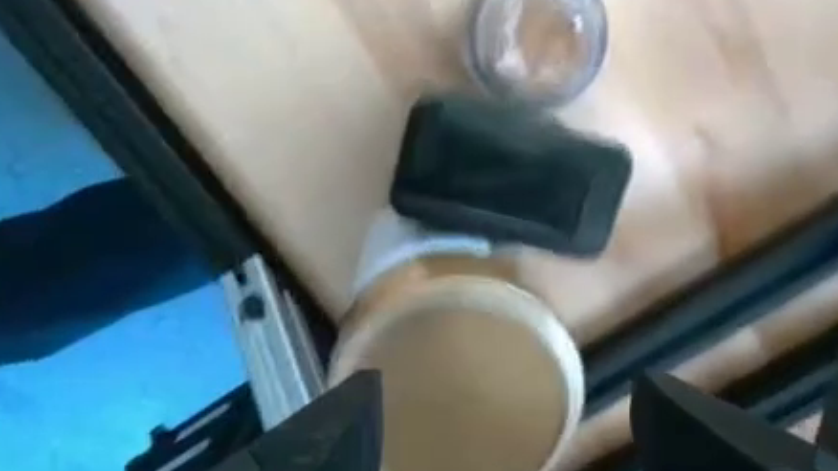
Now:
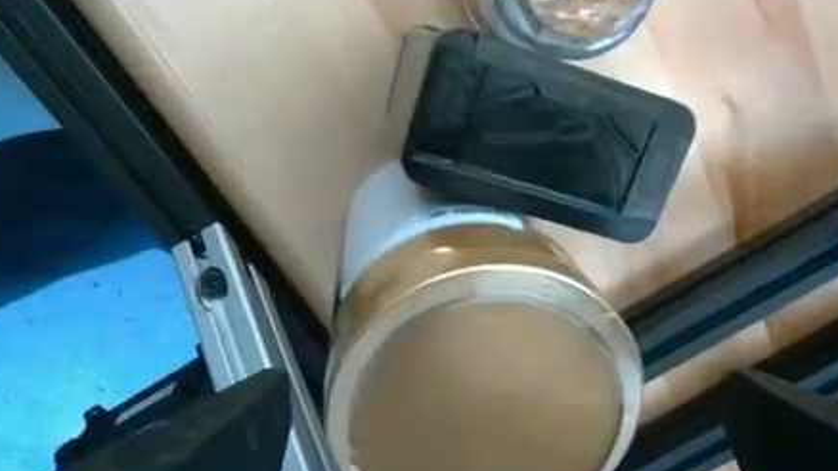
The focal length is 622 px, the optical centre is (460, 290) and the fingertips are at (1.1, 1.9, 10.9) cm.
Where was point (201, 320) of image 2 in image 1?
[243, 339]
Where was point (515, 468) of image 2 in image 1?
[483, 442]
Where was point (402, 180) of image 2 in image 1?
[395, 215]
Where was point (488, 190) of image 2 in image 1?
[462, 220]
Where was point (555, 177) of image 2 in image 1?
[514, 208]
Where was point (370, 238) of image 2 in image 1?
[370, 264]
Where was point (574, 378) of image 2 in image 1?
[526, 369]
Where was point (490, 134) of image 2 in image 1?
[459, 178]
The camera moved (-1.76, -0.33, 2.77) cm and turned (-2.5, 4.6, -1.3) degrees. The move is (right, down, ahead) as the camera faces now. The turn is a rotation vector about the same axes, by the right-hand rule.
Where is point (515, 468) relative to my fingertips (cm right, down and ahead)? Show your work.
Match in image 1: (483, 442)
Lens distortion: small
Without the rotation = (483, 442) rotated by (2.5, -4.6, 1.3) degrees = (430, 413)
Shift in x = 430 - 515 = -85 px
Pixels from centre = 430 - 460 = -30 px
Depth = (focal length * move right - pixels from centre * move ahead) / shift = (622 * (-1.76) - (-30) * 2.77) / (-85) = (-1094.72 - (-83.1)) / (-85) = -1011.62 / (-85) = 11.9 cm
Right of the camera = (x - centre x) * depth / focal length = (515 - 460) * 11.9 / 622 = 1.1 cm
Down from the camera = (y - centre y) * depth / focal length = (468 - 290) * 11.9 / 622 = 3.4 cm
From the fingertips = (right, down, depth) - fingertips = (1.1, 3.4, 11.9) - (1.1, 1.9, 10.9) = (0.0, 1.5, 1.0) cm
Between the fingers? no
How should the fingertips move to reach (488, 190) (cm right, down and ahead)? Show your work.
Match in image 1: (462, 220)
Lens distortion: small
Without the rotation = (462, 220) rotated by (2.5, -4.6, 1.3) degrees = (414, 192)
Shift in x = 414 - 488 = -74 px
Pixels from centre = 414 - 460 = -46 px
Depth = (focal length * move right - pixels from centre * move ahead) / shift = (622 * (-1.76) - (-46) * 2.77) / (-74) = (-1094.72 - (-127.42)) / (-74) = -967.3 / (-74) = 13.1 cm
Right of the camera = (x - centre x) * depth / focal length = (488 - 460) * 13.1 / 622 = 0.6 cm
Down from the camera = (y - centre y) * depth / focal length = (190 - 290) * 13.1 / 622 = -2.1 cm
From the fingertips = (right, down, depth) - fingertips = (0.6, -2.1, 13.1) - (1.1, 1.9, 10.9) = (-0.5, -4.0, 2.2) cm
Between the fingers? no
